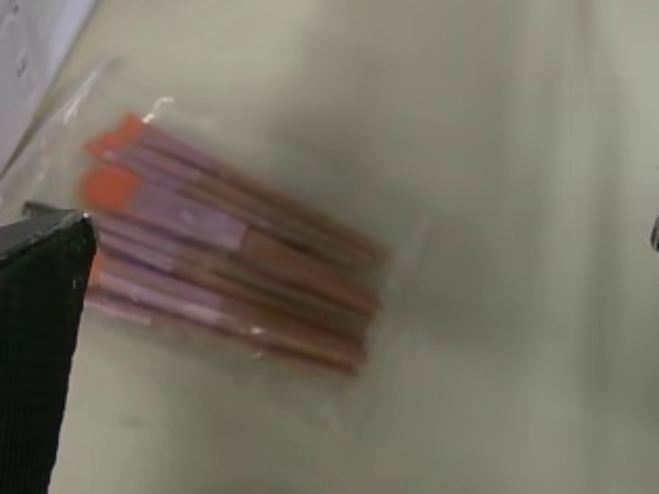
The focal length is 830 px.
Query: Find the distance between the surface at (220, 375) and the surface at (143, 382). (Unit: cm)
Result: about 2.3 cm
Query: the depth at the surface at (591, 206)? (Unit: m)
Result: about 0.297 m
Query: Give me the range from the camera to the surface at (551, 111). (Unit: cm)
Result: about 31.2 cm
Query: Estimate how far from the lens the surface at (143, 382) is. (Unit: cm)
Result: about 24.8 cm
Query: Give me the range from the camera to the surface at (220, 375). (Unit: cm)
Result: about 25.1 cm
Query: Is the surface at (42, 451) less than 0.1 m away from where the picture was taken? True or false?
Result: true
